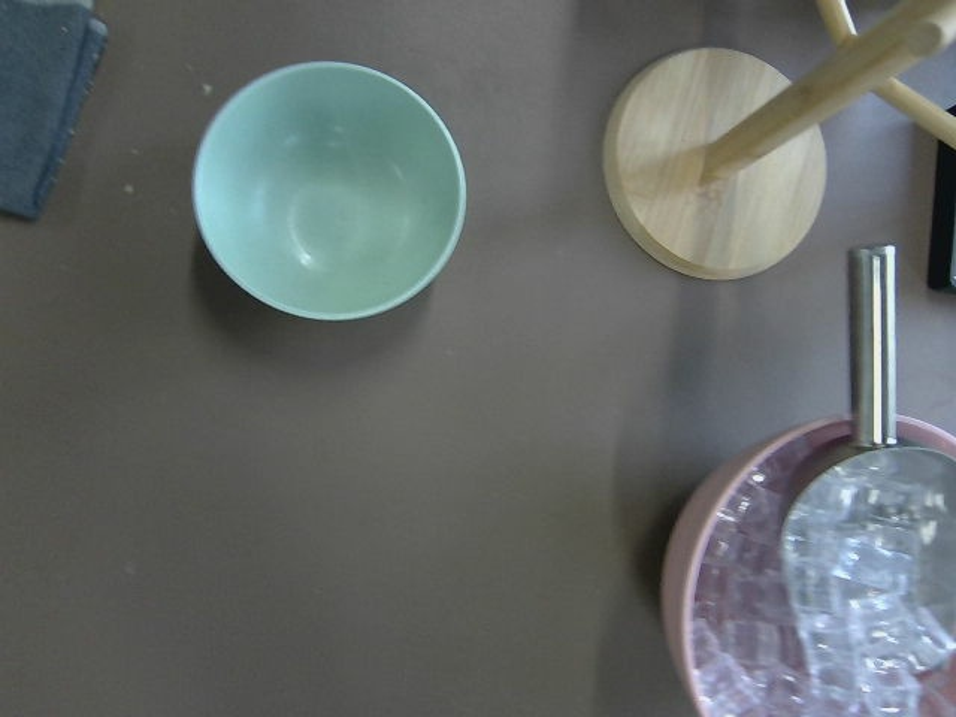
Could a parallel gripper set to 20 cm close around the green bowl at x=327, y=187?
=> Yes
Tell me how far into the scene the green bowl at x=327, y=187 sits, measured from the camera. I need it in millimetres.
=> 392 mm
